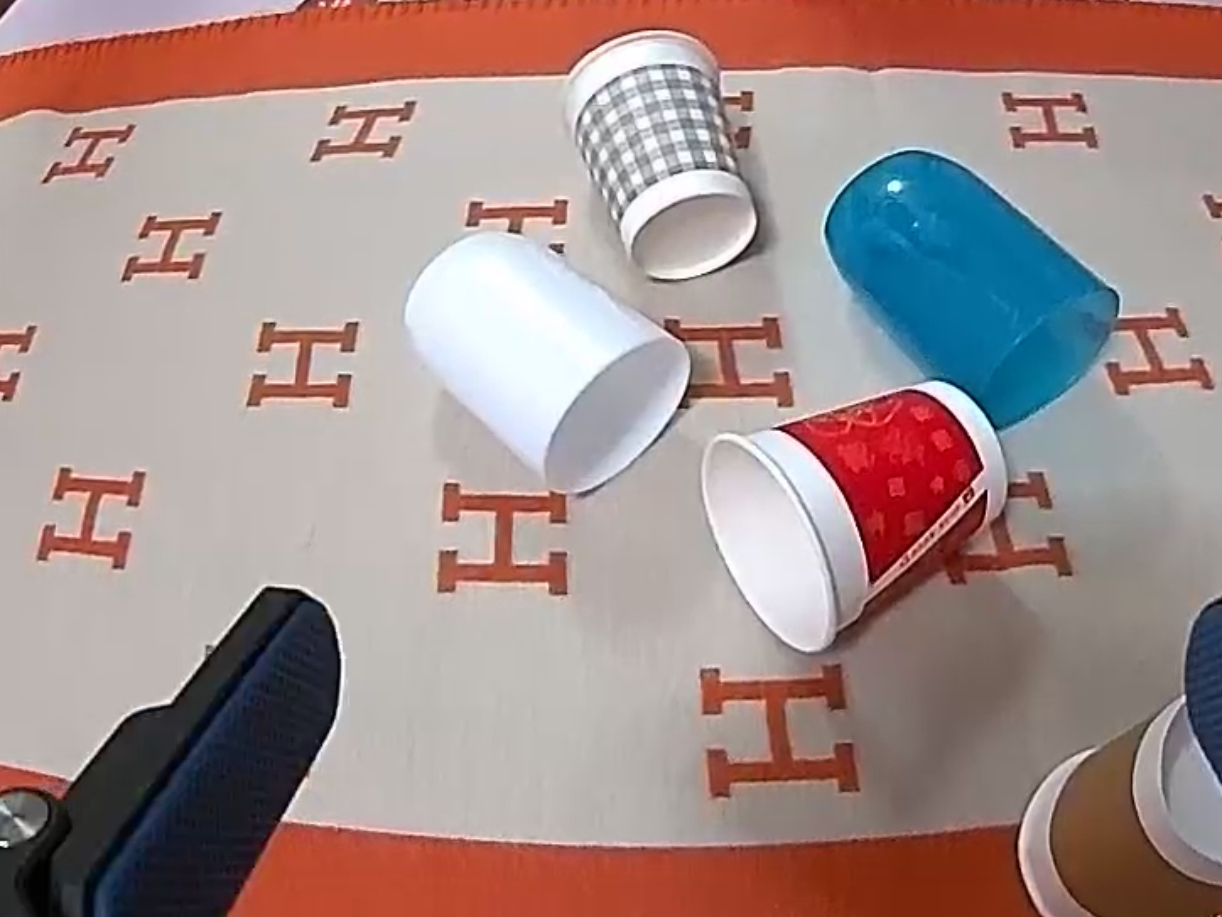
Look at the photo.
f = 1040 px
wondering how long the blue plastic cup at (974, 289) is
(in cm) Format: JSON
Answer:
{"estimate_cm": 11.3}
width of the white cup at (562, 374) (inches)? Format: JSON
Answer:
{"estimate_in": 2.3}
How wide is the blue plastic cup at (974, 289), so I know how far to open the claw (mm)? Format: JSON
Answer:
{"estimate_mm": 65}
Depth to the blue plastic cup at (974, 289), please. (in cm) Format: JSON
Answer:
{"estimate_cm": 35.4}
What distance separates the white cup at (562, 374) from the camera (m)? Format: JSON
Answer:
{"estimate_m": 0.327}
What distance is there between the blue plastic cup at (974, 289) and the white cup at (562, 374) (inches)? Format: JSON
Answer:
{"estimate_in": 5.6}
